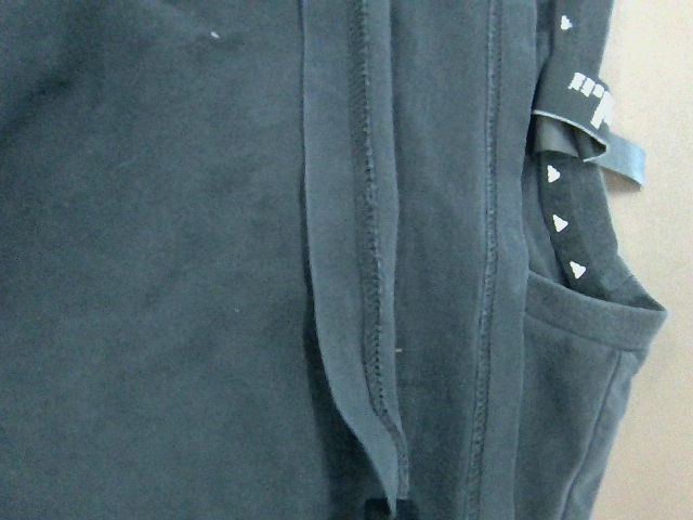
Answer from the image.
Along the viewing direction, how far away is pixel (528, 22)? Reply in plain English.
The camera is 7.5 inches from pixel (528, 22).
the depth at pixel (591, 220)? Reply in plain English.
Estimated at 7.6 inches.
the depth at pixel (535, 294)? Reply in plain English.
7.2 inches from the camera.
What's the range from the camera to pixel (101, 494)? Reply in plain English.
5.7 inches or so.
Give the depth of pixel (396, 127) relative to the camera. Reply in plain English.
The depth is 6.8 inches.
